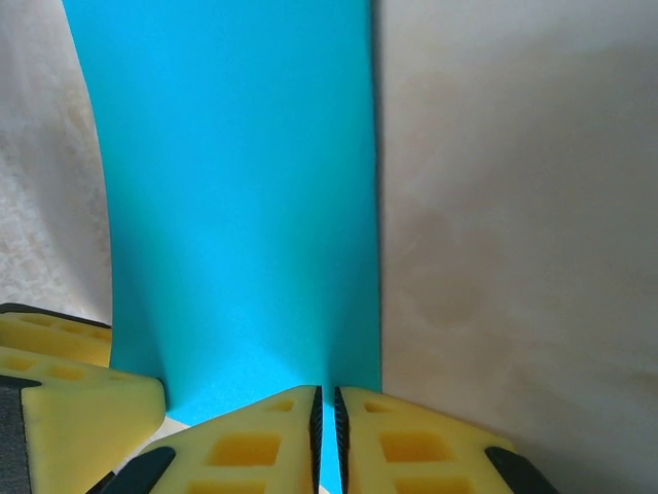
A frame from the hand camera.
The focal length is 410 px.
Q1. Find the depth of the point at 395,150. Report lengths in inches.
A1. 2.4

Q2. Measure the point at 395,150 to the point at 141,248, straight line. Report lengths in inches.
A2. 3.6

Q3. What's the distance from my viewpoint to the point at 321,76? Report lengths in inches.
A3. 2.5

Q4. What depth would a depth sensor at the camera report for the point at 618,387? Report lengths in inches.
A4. 2.1

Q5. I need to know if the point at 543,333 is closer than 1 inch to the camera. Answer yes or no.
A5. no

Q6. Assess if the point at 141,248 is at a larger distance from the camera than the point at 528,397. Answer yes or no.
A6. yes

